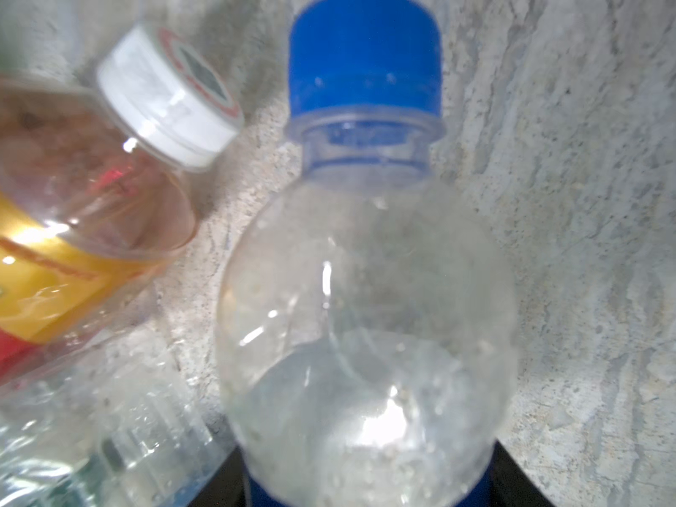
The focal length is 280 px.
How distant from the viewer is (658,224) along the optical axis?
0.09 m

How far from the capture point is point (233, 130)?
82 mm

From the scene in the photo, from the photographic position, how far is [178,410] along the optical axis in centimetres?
14.1

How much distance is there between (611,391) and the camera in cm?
9.7

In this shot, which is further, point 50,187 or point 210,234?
point 210,234

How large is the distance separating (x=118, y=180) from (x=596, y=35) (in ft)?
0.47

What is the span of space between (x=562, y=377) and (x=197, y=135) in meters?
0.14

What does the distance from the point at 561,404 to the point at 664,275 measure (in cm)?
5.6

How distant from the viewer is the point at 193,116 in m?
0.07

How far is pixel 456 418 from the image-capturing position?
0.07 metres

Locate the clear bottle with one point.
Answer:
[361, 306]

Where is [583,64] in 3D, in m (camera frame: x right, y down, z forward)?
(0.077, -0.056, 0.082)

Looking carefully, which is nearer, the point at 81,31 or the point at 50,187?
the point at 50,187

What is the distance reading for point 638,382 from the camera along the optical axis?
0.09 m

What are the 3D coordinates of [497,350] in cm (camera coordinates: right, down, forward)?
(6.0, 3.4, 10.2)

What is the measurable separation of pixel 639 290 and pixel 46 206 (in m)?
0.17

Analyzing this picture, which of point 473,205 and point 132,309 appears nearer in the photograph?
point 473,205

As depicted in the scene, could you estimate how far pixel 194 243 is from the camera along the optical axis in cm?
12.4
